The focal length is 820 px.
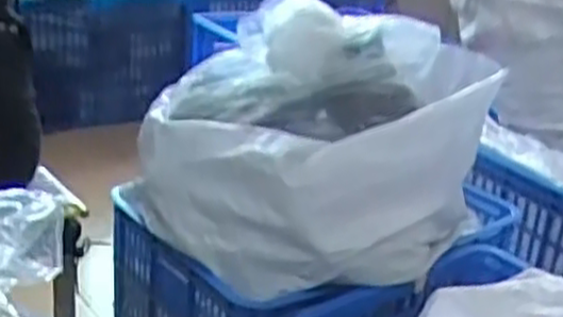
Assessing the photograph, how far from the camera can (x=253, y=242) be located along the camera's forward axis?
1.043m

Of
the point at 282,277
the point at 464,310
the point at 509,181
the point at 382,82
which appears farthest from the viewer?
the point at 509,181

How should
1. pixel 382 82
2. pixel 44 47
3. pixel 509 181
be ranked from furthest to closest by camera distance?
pixel 44 47 → pixel 509 181 → pixel 382 82

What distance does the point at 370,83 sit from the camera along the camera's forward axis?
1.174 m

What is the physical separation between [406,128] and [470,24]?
866 millimetres

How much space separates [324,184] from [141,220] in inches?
12.16

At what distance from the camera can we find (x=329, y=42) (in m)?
1.118

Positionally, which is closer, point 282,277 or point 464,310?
point 464,310

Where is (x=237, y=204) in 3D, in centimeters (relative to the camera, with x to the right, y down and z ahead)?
(-5.6, 6.0, 106.1)

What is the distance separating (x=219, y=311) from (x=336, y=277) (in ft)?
0.545

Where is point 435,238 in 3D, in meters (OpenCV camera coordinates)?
(0.216, 0.113, 1.150)

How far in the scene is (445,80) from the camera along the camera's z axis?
123.6cm

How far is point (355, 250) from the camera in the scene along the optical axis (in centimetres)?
106.8

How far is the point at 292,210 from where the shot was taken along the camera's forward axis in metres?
1.048

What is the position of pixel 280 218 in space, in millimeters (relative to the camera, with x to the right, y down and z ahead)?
(-1, 77, 1050)

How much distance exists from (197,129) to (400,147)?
0.953 feet

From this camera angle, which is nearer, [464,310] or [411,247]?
[464,310]

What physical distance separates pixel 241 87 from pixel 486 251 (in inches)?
17.58

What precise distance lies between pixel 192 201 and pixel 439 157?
0.338 metres

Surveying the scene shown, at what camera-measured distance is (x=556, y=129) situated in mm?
1688

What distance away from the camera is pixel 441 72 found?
122.8 centimetres

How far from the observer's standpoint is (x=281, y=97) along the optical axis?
3.702 feet

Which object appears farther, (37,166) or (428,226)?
(37,166)
